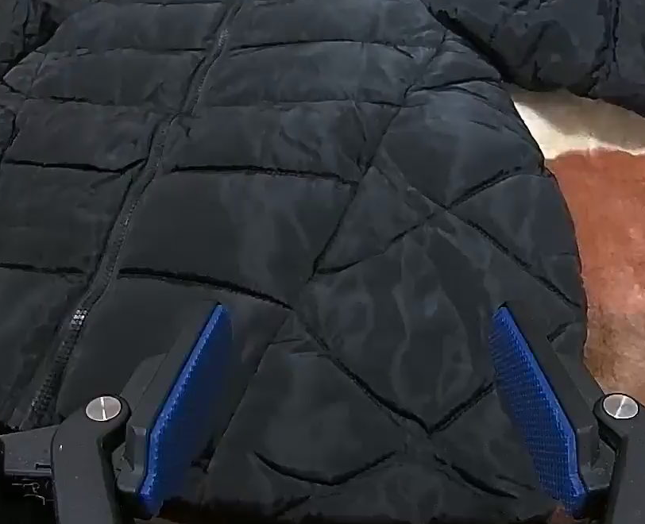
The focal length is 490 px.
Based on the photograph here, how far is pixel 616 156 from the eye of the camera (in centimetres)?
31.0

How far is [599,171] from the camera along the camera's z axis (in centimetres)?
30.3

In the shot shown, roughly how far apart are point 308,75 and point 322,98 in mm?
33

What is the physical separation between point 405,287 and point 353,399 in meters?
0.06

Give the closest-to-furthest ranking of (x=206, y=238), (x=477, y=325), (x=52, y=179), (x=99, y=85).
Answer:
(x=477, y=325), (x=206, y=238), (x=52, y=179), (x=99, y=85)

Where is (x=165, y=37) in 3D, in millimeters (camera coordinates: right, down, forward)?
(-148, -200, 398)

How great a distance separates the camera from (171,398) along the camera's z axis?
0.278ft

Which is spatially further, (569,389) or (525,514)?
(525,514)

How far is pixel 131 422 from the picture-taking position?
3.05 inches

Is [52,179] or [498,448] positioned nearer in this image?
[498,448]

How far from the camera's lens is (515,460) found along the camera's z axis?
6.92 inches

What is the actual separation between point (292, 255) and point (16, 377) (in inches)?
6.58

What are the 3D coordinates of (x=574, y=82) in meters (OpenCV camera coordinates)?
(0.189, -0.130, 0.313)

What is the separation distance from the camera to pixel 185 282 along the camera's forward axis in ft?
0.81

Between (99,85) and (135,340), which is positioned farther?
(99,85)

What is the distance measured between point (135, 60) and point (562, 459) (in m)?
0.42

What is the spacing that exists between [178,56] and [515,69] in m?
0.28

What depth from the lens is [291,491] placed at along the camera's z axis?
184 mm

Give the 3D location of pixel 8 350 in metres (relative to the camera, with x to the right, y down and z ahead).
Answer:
(-0.175, 0.056, 0.230)

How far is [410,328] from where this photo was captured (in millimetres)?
220

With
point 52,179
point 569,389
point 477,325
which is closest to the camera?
point 569,389

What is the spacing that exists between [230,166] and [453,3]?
0.25 m

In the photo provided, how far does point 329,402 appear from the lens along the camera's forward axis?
0.670 ft
